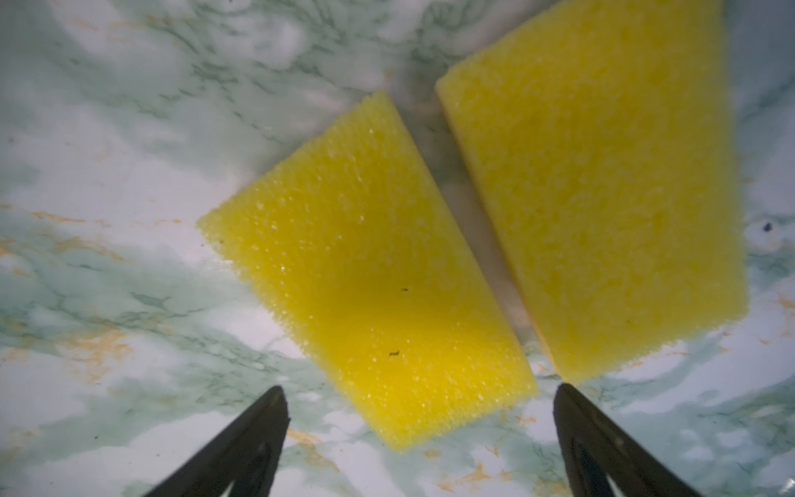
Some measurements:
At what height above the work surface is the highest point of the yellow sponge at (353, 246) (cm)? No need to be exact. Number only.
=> 2
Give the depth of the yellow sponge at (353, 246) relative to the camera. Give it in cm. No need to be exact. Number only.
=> 9
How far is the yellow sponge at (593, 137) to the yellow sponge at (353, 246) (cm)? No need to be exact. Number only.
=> 8
